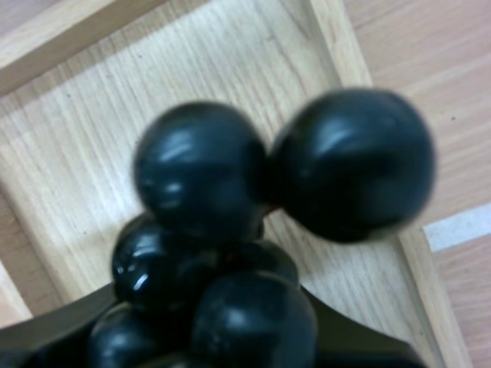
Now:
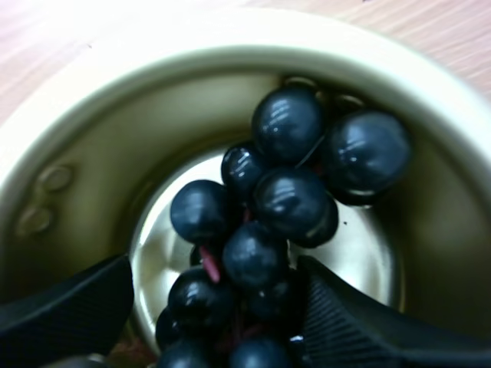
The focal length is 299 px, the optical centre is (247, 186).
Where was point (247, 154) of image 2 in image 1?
moved
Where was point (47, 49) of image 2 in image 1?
out of view
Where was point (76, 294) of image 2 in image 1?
out of view
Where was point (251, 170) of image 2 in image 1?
moved
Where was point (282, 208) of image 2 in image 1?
moved
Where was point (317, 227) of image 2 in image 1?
on the gripper
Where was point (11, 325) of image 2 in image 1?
on the gripper
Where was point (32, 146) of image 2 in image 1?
out of view
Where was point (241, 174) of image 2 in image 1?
moved
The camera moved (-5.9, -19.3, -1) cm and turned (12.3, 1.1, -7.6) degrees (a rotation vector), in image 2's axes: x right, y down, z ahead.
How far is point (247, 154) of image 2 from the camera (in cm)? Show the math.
Same point in image 1: it moved, so can't triangulate
Depth by eye ~ 10.0 cm
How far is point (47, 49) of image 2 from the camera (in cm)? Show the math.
Same point in image 1: out of view, so can't triangulate
Depth by eye ~ 15.9 cm
